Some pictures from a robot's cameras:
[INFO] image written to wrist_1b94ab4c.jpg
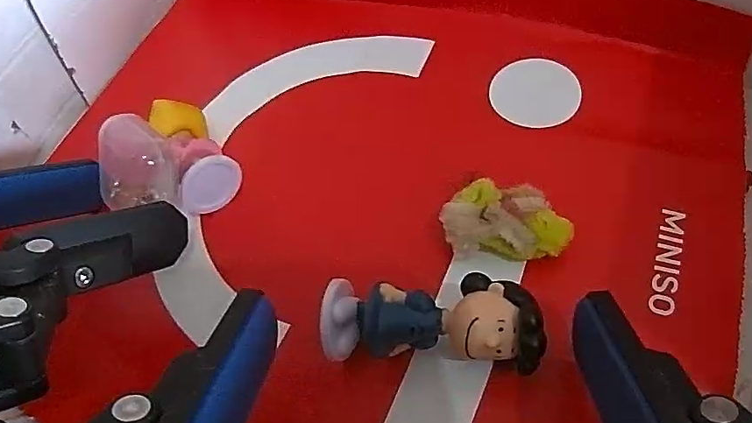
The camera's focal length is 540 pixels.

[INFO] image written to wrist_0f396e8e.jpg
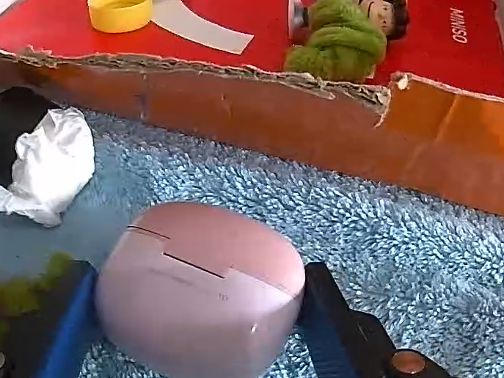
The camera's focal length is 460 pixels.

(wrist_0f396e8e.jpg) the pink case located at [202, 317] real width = 0.048 metres
